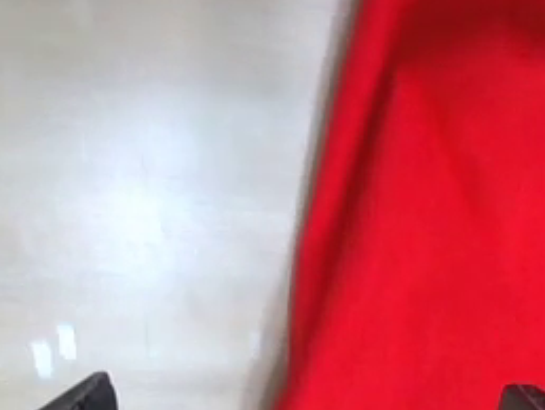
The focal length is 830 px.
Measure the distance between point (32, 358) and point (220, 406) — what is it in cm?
7.0

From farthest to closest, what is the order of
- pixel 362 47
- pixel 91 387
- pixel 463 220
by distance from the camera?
1. pixel 463 220
2. pixel 362 47
3. pixel 91 387

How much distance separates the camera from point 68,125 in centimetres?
25.7

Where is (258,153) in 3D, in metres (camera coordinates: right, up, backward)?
(-0.004, 0.016, -0.272)

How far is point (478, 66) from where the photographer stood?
0.258m

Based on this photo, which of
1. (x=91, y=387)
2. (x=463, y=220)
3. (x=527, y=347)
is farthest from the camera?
(x=527, y=347)

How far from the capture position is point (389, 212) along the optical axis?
273 millimetres

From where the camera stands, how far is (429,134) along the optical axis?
0.266m

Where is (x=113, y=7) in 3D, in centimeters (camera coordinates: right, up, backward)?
(-4.5, 5.6, -24.6)

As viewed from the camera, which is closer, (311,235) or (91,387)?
(91,387)

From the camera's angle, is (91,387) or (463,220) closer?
(91,387)

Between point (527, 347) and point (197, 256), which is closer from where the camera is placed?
point (197, 256)

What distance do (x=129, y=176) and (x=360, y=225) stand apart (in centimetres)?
7.5

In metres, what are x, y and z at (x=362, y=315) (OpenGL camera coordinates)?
(0.031, -0.038, -0.282)

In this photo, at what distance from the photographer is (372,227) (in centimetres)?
27.3

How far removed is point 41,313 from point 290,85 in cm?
11.1

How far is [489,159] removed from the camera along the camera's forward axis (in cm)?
27.2

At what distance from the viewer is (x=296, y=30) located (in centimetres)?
25.9

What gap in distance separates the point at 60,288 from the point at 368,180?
0.107 metres

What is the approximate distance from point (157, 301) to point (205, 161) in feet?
0.172

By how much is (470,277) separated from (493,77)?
7.1 centimetres

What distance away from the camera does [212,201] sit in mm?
275

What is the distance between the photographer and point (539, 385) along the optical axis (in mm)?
315
